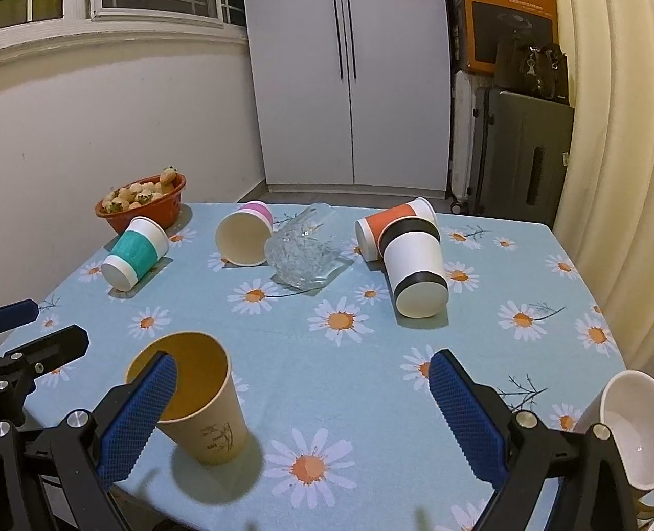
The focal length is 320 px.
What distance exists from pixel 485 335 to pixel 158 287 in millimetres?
398

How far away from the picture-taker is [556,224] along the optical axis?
3.189ft

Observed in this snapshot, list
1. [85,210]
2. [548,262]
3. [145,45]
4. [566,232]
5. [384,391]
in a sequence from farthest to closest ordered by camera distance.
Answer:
1. [566,232]
2. [145,45]
3. [85,210]
4. [548,262]
5. [384,391]

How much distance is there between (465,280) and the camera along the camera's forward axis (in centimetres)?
35.8

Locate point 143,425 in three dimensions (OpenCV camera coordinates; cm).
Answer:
(-5.5, 5.0, 7.5)

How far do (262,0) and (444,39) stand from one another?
92.9 cm

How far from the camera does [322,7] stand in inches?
45.22

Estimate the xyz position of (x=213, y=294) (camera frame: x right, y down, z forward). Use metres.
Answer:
(-0.137, 0.035, 0.361)

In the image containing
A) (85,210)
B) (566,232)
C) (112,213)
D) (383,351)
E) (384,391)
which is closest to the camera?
(384,391)

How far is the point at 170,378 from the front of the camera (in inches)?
3.89

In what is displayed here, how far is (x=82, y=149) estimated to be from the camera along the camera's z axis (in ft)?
2.002

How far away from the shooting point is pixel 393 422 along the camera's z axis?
0.715 ft

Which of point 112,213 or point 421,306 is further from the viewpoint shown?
point 112,213

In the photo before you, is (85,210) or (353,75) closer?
(85,210)

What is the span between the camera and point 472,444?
0.074 m

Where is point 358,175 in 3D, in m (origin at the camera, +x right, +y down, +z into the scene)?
(0.173, -0.485, 1.647)

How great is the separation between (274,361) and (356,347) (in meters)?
0.077

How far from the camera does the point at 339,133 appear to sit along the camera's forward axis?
152.9 cm

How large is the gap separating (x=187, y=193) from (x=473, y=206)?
3.890ft

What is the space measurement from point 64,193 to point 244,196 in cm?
106.6

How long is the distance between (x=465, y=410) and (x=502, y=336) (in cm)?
24.3

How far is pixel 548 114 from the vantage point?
79.5 cm

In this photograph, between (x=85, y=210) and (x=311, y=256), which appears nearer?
(x=311, y=256)
